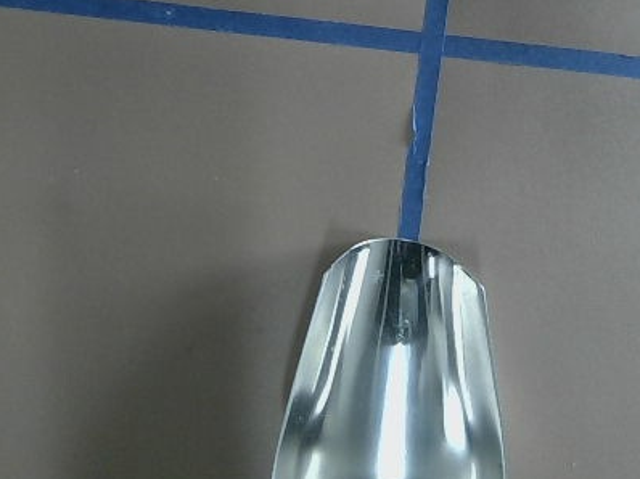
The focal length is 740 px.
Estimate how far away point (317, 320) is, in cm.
32.1
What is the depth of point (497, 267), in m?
0.342
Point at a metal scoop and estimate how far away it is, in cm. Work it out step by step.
Location: (388, 452)
Edges: (291, 389), (494, 389)
Size in the image = 494 - 291 = 203 px
Actual size ≈ 8.9 cm
Distance = focal length · actual size / size in the image = 740 · 8.9 / 203 = 32.4 cm
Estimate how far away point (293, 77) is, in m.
0.335
